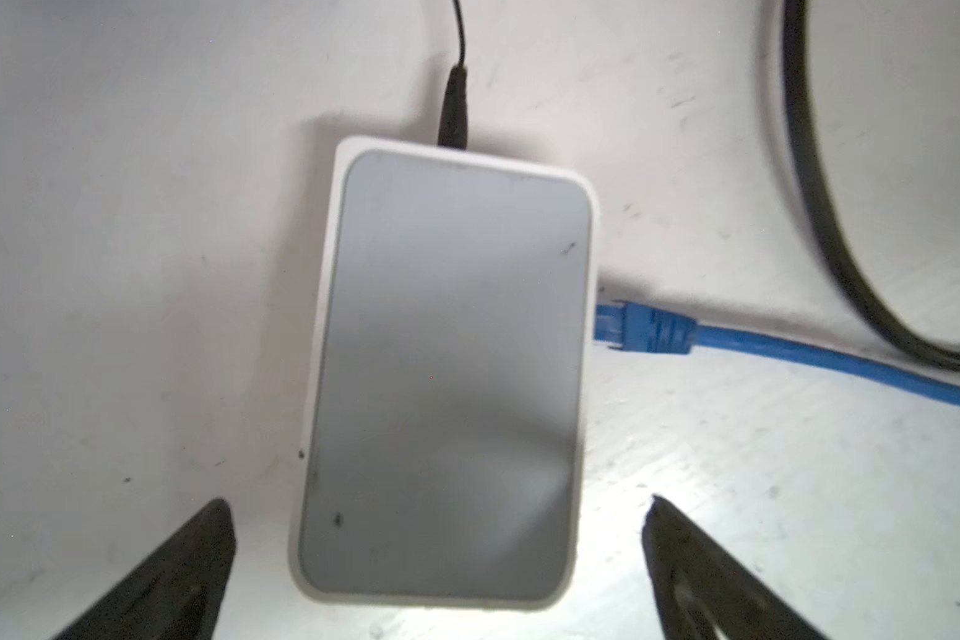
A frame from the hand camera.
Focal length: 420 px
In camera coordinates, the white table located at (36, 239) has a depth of 11.3 cm.
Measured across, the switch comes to 6.7 cm.
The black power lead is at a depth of 12.1 cm.
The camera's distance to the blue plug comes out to 11.5 cm.
